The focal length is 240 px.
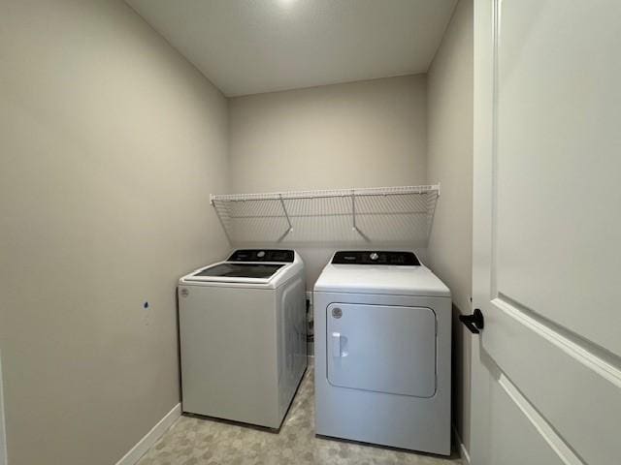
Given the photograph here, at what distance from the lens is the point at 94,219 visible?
115cm

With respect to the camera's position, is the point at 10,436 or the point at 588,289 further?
the point at 10,436

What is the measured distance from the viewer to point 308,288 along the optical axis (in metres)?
2.28

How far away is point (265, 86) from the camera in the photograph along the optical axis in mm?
2172

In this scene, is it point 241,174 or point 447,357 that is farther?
point 241,174

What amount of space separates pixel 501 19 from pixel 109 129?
1.68 metres

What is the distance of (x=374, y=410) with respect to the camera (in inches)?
54.9

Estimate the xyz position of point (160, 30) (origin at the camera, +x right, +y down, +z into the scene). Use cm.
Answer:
(-97, -130, 153)

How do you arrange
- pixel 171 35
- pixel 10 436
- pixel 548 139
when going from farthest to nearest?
pixel 171 35 → pixel 10 436 → pixel 548 139

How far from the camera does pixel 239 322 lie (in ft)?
5.05

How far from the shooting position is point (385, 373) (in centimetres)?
135

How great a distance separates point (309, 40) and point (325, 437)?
103 inches

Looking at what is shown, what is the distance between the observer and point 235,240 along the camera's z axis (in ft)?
7.93

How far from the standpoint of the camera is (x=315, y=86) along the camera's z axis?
2.17m

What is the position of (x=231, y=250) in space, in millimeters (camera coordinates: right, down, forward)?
(-801, 182, 2410)

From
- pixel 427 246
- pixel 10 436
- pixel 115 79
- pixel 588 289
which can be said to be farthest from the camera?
pixel 427 246

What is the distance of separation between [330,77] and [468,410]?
248 centimetres

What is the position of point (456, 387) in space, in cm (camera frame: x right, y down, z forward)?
(88, 94, 144)

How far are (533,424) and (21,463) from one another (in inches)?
67.2

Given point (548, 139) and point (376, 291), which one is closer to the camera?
point (548, 139)

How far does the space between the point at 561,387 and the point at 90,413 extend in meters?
1.76

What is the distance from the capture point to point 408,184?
2.07 m

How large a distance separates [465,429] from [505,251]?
1220mm
